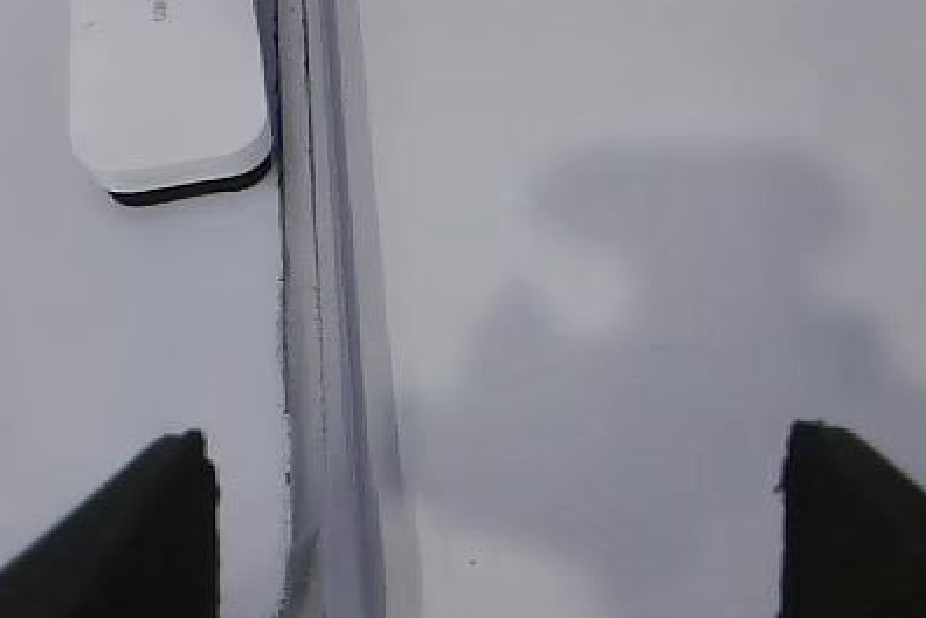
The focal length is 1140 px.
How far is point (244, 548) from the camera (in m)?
0.32
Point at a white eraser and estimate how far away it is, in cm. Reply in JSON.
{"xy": [169, 122], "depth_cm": 36.9}
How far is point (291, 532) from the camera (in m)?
0.32
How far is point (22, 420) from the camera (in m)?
0.34
